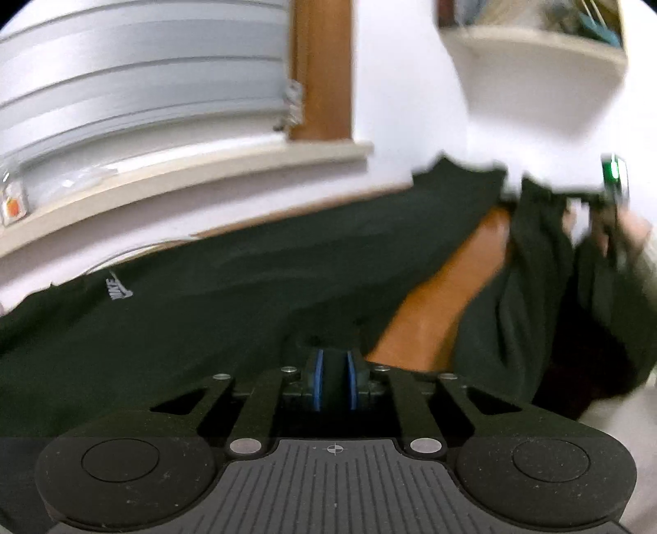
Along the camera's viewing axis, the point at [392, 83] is 59.5 centimetres out.
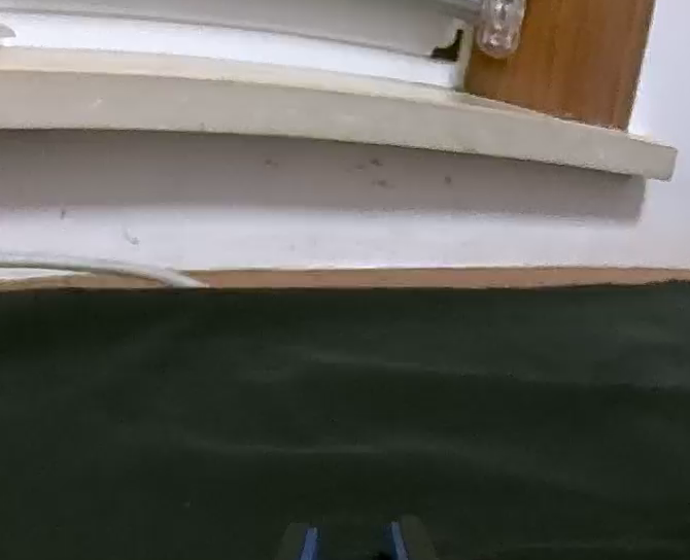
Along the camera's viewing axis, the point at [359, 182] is 46.6 centimetres out.
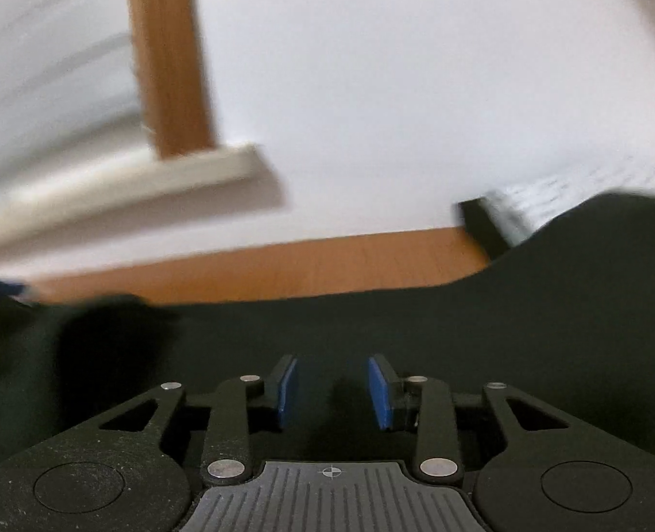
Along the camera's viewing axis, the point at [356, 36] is 32.9 centimetres out.
